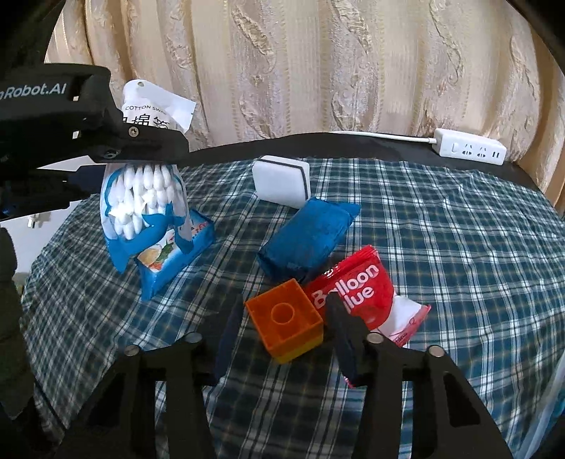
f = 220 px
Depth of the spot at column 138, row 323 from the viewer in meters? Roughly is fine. 0.16 m
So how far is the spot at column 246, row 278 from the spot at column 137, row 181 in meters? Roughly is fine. 0.12 m
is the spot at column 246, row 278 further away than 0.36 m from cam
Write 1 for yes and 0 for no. 0
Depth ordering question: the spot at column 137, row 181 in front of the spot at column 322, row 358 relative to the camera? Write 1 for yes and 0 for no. 1
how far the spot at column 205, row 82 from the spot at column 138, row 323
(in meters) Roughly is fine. 0.40 m
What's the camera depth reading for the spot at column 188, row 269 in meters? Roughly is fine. 0.19 m
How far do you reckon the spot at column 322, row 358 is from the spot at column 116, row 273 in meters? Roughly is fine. 0.25 m
